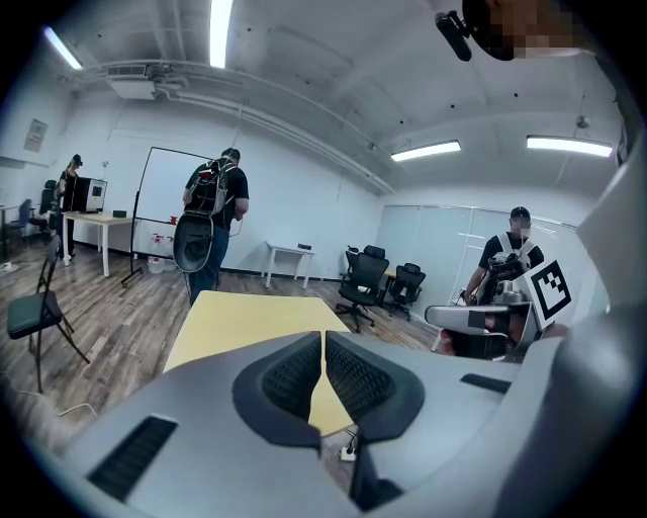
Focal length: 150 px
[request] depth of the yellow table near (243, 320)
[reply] ~1.7 ft
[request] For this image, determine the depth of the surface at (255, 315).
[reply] ~1.8 ft
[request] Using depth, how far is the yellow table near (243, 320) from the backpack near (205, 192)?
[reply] ~3.8 ft
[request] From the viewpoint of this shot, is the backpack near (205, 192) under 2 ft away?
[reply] no
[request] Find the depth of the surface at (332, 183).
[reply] ~11.6 ft
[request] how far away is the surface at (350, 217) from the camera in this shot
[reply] ~13.0 ft
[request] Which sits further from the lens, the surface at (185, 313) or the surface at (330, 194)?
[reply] the surface at (330, 194)
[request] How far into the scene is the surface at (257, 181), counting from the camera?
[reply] ~8.9 ft
